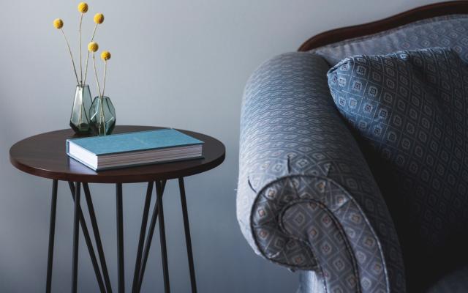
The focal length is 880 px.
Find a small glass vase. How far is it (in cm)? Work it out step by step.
Pixel: (81, 110)
Edge pixels: (79, 133), (82, 85)
Apparent size = sqrt((82 - 79)^2 + (133 - 85)^2) = 48 px
True size ≈ 10.1 cm
Distance = focal length * true size / apparent size = 880 * 10.1 / 48 = 185.2 cm
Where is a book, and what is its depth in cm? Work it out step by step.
Pixel: (134, 149)
Edge pixels: (66, 152), (202, 143)
Apparent size = sqrt((202 - 66)^2 + (152 - 143)^2) = 136 px
True size ≈ 25.9 cm
Distance = focal length * true size / apparent size = 880 * 25.9 / 136 = 167.6 cm
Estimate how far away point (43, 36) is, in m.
2.087
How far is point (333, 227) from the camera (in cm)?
129.6
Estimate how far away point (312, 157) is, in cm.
132.5
